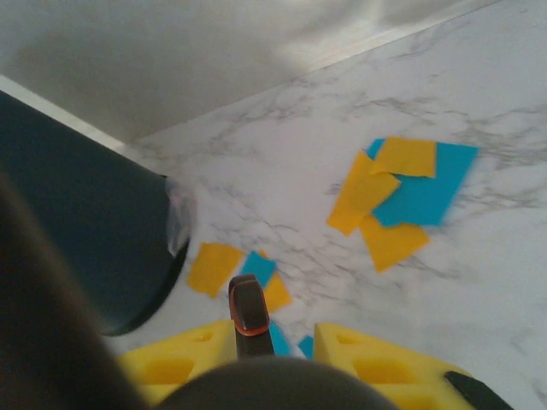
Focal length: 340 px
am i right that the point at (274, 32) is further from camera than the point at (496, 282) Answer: yep
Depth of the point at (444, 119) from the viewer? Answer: 304 mm
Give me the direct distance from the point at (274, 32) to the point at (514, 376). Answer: 369 mm
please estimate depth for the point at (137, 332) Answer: 412 mm
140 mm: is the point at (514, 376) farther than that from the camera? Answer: yep
